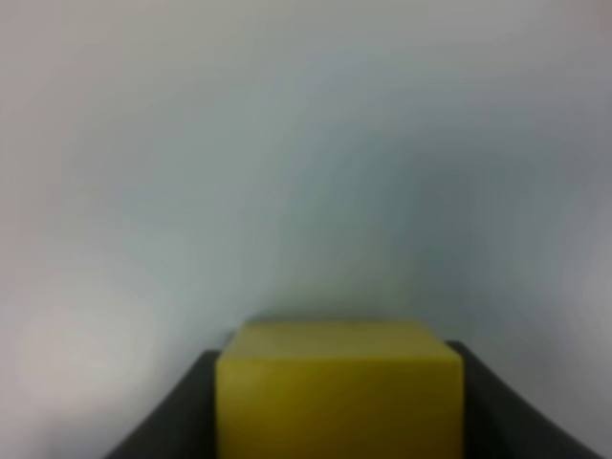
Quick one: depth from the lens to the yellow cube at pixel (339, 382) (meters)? ~0.093 m
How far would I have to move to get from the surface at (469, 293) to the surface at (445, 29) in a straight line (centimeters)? ~6.4 cm
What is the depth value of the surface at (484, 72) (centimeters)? ~14.3 cm
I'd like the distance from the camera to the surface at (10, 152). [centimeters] ~13.1 cm
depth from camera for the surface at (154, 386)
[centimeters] ~13.1 cm
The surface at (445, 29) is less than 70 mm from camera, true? No
